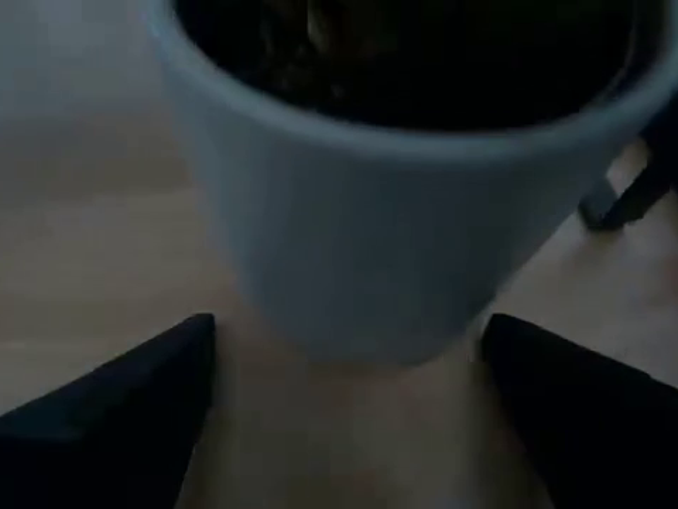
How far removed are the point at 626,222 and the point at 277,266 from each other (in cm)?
9.8

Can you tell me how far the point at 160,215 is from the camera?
0.402ft

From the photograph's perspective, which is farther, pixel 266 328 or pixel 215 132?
pixel 266 328

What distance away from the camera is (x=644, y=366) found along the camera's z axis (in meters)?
0.105

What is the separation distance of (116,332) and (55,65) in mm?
108

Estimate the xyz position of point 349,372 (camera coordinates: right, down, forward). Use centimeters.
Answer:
(0.2, 2.7, 10.5)

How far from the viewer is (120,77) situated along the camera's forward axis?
152mm

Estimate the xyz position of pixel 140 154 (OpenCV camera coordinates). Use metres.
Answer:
(-0.060, -0.030, 0.134)

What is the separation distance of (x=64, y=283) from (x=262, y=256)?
6.6cm

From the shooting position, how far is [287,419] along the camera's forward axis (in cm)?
10.0

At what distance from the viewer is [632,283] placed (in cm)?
11.5

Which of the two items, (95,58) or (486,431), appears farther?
(95,58)

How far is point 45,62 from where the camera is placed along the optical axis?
0.154 m

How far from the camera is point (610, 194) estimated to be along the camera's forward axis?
0.410 feet

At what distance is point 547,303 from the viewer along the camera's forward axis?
11.2 cm

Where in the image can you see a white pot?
(423,184)

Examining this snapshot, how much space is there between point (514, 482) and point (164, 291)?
89 mm

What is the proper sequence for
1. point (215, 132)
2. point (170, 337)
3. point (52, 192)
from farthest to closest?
point (52, 192) > point (170, 337) > point (215, 132)
